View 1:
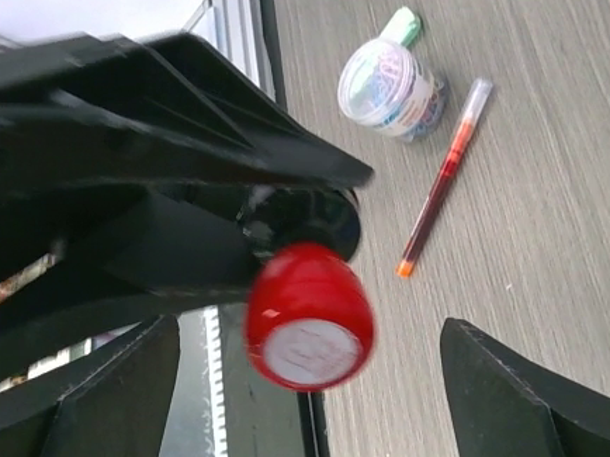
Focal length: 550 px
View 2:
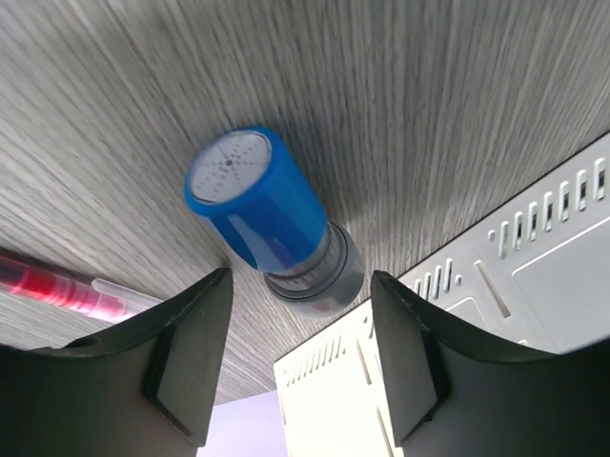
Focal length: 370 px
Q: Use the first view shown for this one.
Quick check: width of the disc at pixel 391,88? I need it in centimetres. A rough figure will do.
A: 5 cm
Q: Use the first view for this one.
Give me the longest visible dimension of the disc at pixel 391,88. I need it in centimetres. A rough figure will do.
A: 8 cm
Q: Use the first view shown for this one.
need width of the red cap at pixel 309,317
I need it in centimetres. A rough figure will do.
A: 3 cm
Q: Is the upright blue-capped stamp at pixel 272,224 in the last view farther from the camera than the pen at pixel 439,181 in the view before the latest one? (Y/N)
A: N
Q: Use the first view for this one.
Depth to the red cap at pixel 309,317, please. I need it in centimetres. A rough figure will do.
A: 14 cm
